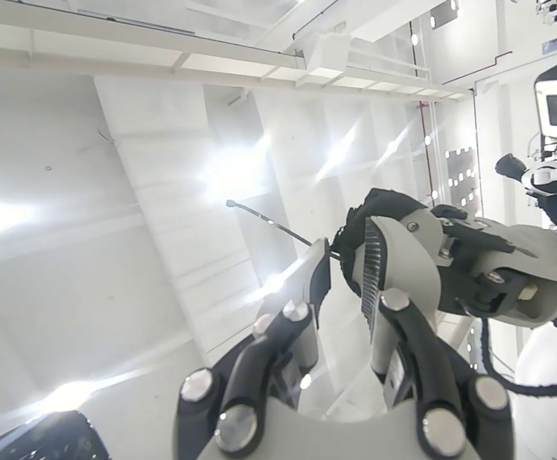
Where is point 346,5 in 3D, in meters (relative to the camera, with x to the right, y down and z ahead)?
(1.237, -3.954, 4.731)

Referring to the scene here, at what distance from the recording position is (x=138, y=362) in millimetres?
5011

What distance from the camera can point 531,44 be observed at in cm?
476.6

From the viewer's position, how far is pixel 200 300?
574.3 centimetres

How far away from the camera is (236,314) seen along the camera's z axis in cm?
596.0

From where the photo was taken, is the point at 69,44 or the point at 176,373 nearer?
the point at 69,44

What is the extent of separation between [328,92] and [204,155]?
3152mm

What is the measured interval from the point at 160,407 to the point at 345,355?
11.988ft

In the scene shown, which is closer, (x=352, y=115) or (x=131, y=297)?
(x=131, y=297)

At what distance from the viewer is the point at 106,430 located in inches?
172.72

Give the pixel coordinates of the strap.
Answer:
[270, 224]

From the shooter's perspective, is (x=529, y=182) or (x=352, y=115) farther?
(x=352, y=115)

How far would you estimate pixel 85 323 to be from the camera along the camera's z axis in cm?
459.8

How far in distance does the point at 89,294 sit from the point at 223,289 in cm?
200.2

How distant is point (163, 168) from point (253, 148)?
1.72 metres

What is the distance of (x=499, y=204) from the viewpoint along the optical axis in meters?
6.13

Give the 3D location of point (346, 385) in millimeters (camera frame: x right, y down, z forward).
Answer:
(1653, 3743, 6188)

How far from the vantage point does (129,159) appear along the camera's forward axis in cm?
533.7
